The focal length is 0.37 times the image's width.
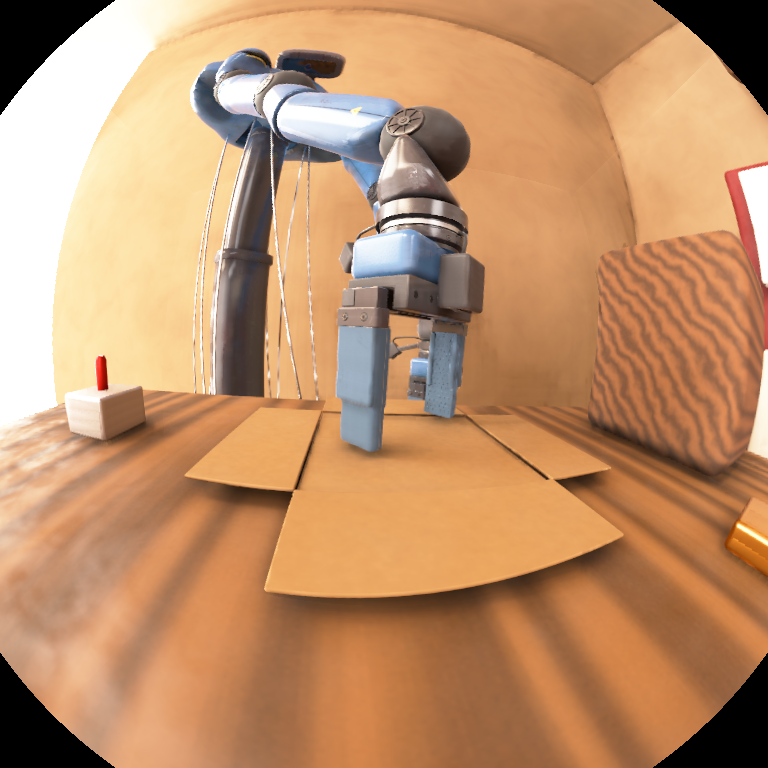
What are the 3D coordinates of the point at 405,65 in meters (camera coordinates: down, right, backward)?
(-2.259, 0.152, -1.067)

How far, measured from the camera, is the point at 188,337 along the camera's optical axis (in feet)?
4.185

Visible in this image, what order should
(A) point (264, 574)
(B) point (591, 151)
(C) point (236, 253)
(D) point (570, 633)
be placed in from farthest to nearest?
(B) point (591, 151) → (C) point (236, 253) → (A) point (264, 574) → (D) point (570, 633)

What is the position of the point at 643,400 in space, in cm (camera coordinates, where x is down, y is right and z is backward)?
(1.6, 25.9, -19.7)

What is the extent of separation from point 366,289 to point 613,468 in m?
0.227

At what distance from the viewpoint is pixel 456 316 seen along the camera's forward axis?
0.657ft

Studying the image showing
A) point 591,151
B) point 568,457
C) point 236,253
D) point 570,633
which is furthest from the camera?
point 591,151

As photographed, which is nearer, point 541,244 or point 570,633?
point 570,633

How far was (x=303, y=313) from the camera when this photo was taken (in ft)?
4.385

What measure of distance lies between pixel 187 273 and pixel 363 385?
1.623 meters

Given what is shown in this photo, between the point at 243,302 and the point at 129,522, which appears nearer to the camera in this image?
the point at 129,522

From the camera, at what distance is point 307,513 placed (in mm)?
102

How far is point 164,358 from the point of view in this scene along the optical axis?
1.273 m

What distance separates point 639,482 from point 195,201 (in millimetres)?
1973

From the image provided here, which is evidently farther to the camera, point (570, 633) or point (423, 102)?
point (423, 102)

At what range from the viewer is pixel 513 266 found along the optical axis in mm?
1412

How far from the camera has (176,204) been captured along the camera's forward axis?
1.114 m

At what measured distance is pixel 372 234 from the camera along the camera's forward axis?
130.4 centimetres

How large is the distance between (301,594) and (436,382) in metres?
0.211

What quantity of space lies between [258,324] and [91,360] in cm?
170.8

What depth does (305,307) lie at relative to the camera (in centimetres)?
133.2

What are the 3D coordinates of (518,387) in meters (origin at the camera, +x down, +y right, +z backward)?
(0.021, 0.794, -1.540)

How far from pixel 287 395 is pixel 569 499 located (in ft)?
4.637
